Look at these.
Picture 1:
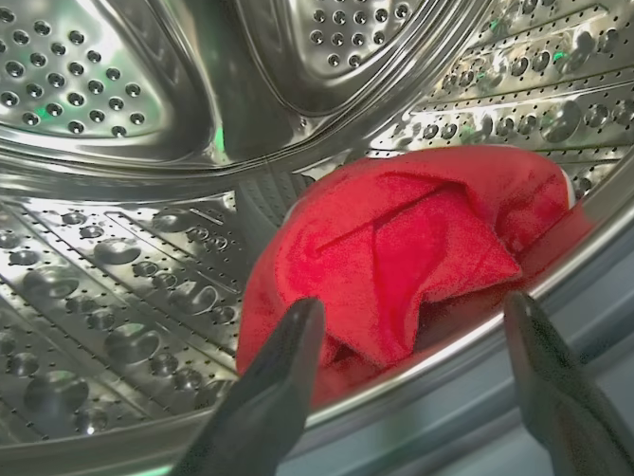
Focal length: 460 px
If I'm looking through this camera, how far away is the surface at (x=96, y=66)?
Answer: about 35.0 cm
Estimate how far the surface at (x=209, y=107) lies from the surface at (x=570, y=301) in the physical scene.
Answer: about 32.5 cm
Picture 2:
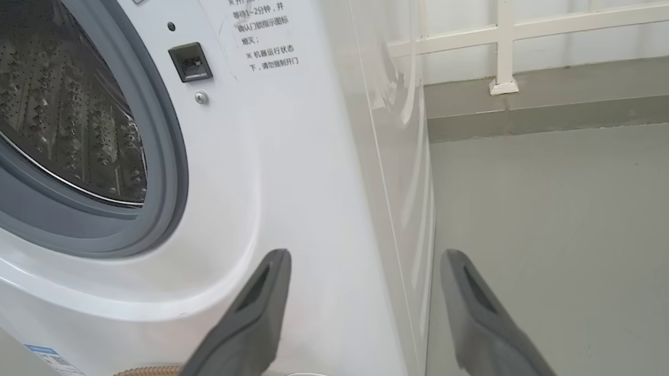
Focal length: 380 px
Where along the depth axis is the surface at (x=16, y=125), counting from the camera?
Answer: about 58.7 cm
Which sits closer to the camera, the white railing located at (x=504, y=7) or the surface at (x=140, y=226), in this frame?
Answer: the surface at (x=140, y=226)
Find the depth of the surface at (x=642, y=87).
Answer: about 95.8 cm
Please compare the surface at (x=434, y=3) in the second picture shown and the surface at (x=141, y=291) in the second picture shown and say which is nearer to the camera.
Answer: the surface at (x=141, y=291) in the second picture shown
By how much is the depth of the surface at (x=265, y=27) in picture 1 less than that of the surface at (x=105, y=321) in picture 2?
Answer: 10.9 cm
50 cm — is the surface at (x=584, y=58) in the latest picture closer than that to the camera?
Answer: no
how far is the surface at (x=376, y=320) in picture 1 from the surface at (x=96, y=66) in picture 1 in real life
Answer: about 30.7 cm
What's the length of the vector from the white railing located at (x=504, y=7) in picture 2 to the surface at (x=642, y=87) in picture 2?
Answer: about 42.3 cm
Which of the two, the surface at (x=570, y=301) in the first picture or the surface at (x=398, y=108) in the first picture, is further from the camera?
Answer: the surface at (x=398, y=108) in the first picture
